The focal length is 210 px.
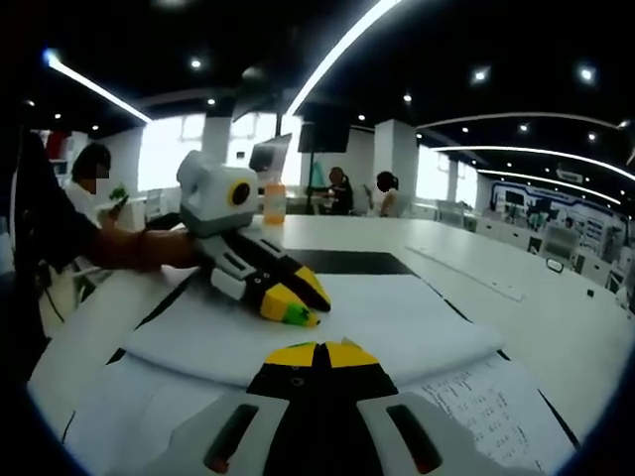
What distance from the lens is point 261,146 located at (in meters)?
0.99

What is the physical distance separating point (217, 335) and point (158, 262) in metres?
0.15

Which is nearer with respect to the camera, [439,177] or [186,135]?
[186,135]

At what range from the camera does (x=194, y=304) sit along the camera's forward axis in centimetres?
17.5

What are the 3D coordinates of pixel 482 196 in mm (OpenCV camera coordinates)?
(5012, -1479, 4998)

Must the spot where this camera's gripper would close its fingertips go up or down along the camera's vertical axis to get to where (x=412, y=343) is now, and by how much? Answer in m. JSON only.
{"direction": "down", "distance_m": 0.025}

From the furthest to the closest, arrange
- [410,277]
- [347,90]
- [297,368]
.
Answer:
[347,90] → [410,277] → [297,368]

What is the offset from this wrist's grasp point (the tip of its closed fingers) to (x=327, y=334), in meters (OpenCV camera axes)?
(-0.005, 0.017, 0.031)

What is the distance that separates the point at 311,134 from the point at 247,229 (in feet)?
6.69

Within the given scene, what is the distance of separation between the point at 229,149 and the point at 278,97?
359.1 centimetres

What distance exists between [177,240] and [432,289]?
0.32 m

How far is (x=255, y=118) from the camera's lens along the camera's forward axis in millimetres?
3718

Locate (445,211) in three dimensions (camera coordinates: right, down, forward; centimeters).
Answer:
(170.8, -44.9, 249.5)

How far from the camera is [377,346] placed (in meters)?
0.14

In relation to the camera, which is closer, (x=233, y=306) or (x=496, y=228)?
(x=233, y=306)

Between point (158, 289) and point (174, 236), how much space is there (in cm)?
6.8

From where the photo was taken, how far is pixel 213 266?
6.74 inches

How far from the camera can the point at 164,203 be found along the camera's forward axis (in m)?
3.12

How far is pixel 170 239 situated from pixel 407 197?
4491 millimetres

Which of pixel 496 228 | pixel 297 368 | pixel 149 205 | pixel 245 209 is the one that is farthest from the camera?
pixel 149 205

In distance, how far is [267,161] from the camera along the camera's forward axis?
0.93m

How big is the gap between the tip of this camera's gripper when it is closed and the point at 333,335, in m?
0.04

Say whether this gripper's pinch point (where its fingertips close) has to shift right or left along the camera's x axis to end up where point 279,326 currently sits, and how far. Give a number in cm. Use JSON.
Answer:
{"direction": "left", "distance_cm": 4.6}

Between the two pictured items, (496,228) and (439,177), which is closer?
(496,228)

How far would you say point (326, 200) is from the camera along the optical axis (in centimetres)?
244.3

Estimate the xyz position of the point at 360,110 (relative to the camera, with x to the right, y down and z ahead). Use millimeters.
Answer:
(860, -2879, 3818)

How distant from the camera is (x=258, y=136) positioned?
3819 millimetres
